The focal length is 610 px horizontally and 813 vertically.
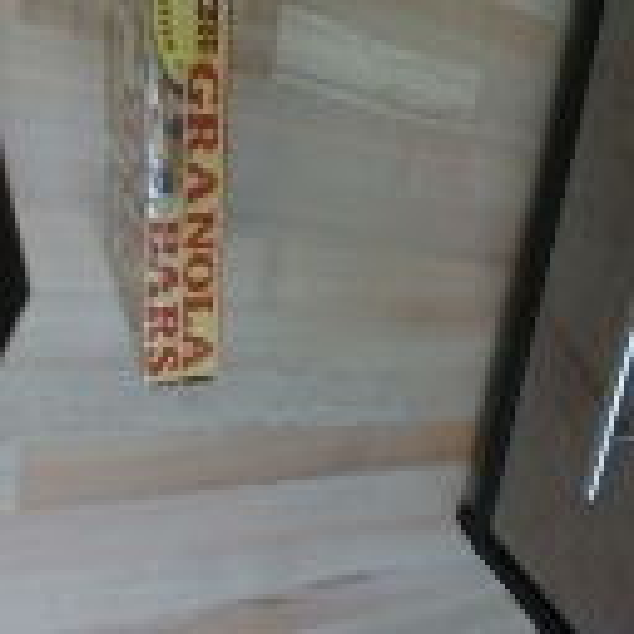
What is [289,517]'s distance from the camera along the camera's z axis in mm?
500

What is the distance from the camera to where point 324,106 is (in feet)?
1.382

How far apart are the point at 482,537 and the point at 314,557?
0.529ft

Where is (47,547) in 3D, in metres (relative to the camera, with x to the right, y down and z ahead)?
(-0.180, 0.115, 0.409)

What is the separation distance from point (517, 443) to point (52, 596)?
0.384 m

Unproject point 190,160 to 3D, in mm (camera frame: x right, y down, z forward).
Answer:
(-55, -50, 266)

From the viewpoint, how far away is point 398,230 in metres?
0.477

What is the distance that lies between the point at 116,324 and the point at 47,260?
0.051 metres

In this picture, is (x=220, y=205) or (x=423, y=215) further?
(x=423, y=215)

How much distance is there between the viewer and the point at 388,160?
45.7cm

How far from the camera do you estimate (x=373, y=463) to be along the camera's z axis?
0.527 m

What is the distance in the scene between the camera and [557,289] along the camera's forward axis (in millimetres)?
514

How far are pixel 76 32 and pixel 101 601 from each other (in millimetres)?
287

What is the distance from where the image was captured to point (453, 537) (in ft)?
1.971

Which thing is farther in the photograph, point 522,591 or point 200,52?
point 522,591

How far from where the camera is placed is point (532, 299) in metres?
0.534

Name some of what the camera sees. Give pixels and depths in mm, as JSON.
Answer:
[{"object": "short silver bar", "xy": [611, 413], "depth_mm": 459}]
